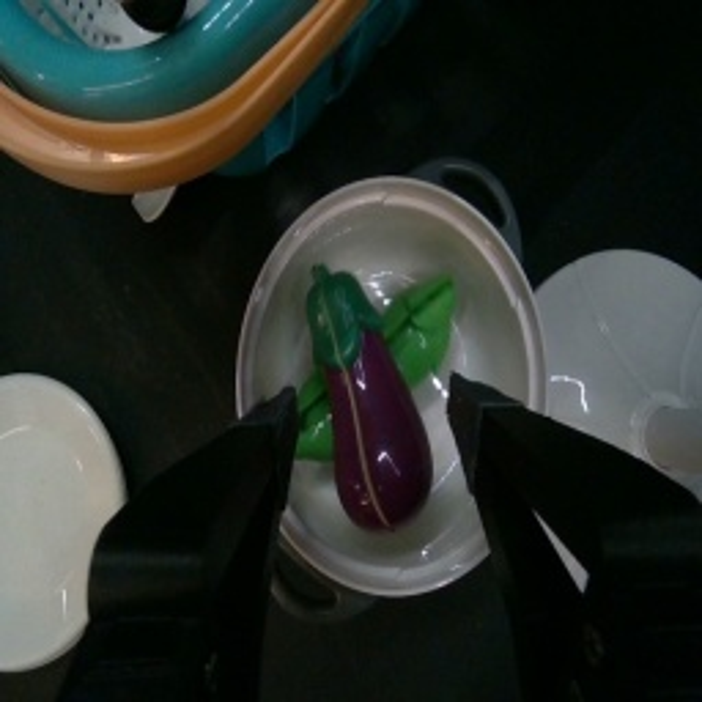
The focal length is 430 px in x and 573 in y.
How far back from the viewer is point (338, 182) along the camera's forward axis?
0.228 metres

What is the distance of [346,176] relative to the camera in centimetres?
22.8
